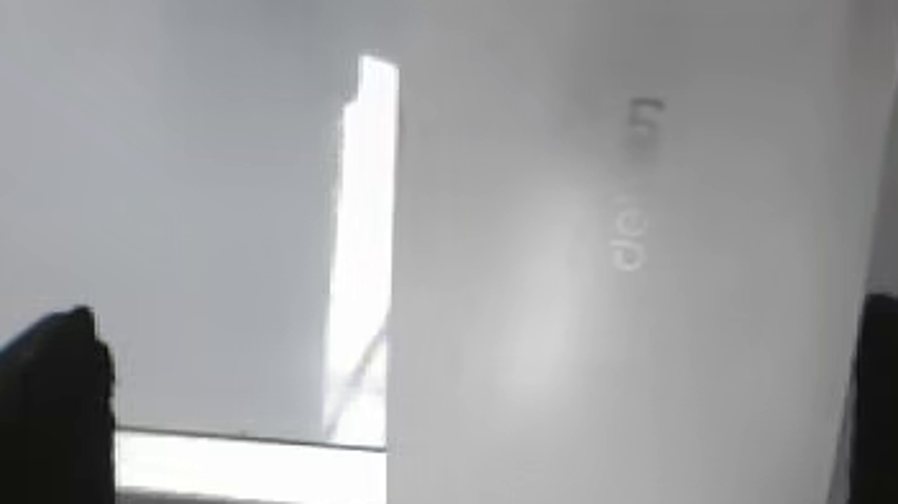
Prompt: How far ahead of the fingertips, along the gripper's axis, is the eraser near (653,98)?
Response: 2.1 inches

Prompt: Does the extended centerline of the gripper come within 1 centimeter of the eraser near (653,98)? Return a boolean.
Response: False

